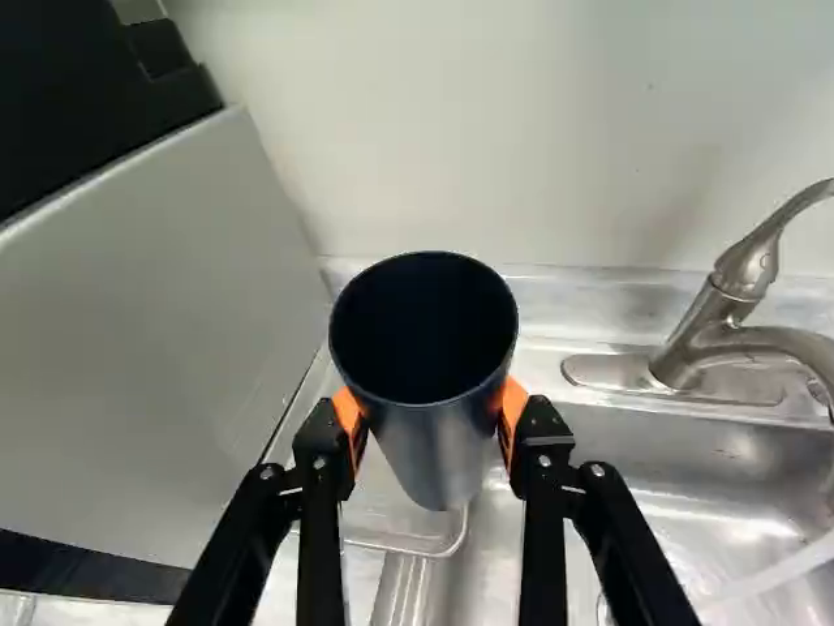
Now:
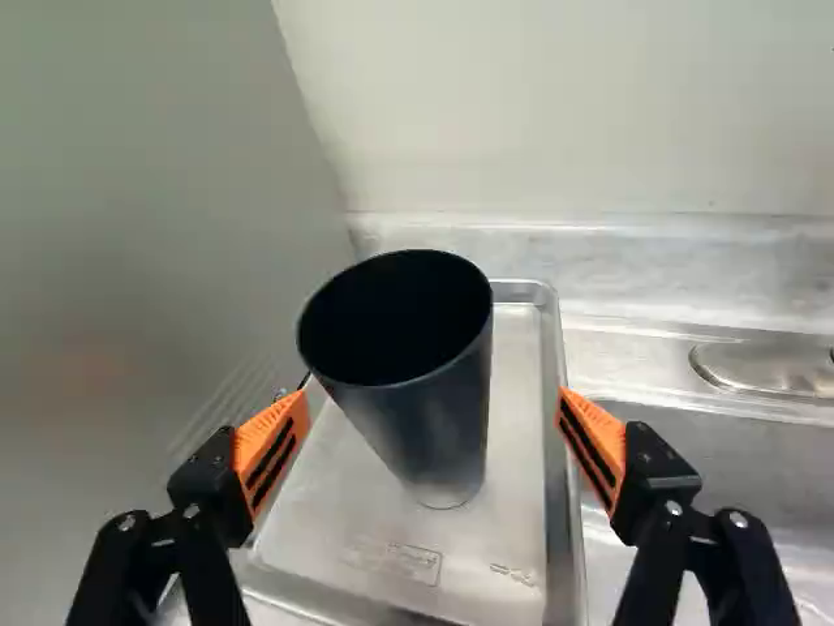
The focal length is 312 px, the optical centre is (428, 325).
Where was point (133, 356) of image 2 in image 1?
[196, 390]
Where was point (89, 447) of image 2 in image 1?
[177, 445]
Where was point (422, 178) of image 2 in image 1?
[377, 233]
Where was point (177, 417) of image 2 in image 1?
[219, 423]
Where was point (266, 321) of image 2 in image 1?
[268, 354]
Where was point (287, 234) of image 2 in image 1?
[279, 291]
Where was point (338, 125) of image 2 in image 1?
[311, 195]
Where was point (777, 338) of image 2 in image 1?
[622, 350]
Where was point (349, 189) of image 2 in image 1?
[321, 237]
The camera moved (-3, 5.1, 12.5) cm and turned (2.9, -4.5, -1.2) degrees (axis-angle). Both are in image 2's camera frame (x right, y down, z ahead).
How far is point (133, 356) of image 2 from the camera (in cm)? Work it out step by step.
Same point in image 1: (196, 390)
Lens distortion: small
With the camera's turn undone = (196, 390) rotated by (-2.9, 4.5, 1.2) degrees = (228, 398)
Disparity in x = 228 − 133 = 95 px
Pixels from centre = 228 − 428 = -200 px
Depth = (focal length × move right − pixels from centre × move ahead) / disparity = (312 × (-3) − (-200) × 12.5) / 95 = (-936 − (-2500)) / 95 = 1564 / 95 = 16.5 cm
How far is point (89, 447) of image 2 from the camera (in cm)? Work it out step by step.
Same point in image 1: (177, 445)
Lens distortion: too large to triangulate
Depth by eye ≈ 14.5 cm
